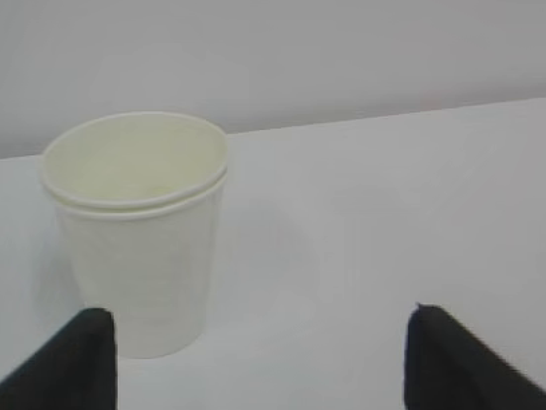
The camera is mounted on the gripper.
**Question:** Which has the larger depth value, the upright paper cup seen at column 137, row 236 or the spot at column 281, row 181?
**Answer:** The spot at column 281, row 181

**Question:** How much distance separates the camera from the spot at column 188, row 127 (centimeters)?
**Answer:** About 27.7 cm

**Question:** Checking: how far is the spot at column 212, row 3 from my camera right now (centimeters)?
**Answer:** About 42.4 cm

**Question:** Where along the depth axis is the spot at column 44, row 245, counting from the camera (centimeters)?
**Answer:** About 35.1 cm

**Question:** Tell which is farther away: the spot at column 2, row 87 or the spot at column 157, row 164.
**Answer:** The spot at column 2, row 87

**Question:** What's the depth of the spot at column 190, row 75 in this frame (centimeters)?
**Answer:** About 45.1 cm

